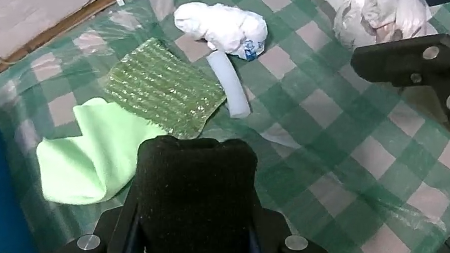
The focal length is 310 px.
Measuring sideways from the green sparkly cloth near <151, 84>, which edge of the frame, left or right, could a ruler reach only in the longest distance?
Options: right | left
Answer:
right
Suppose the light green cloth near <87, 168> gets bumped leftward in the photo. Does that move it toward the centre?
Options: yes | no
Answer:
no
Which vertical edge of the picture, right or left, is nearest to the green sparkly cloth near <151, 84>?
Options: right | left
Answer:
left
